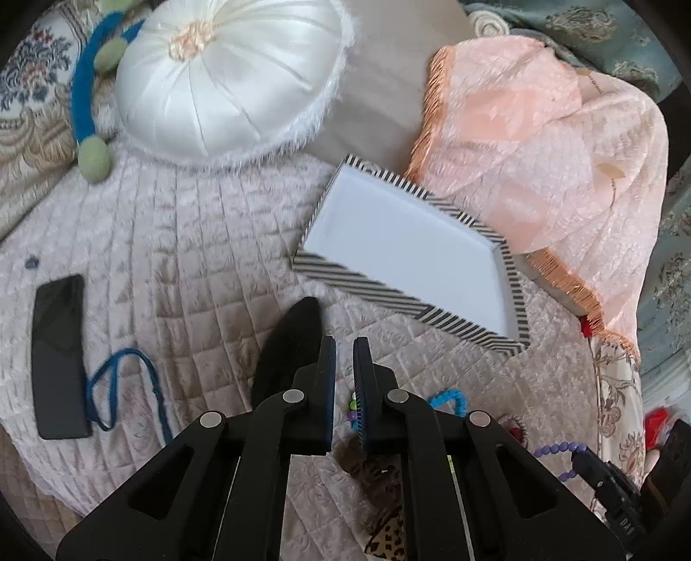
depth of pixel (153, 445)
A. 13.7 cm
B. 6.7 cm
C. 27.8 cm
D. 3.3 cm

A. 13.7 cm

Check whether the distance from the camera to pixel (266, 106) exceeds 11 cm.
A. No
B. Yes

B. Yes

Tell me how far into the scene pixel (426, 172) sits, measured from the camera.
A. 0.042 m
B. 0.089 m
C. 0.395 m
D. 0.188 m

C. 0.395 m

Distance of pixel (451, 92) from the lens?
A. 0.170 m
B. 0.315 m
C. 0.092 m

B. 0.315 m

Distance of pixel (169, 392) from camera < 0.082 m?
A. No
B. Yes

A. No

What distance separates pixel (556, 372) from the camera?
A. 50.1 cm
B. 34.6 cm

B. 34.6 cm

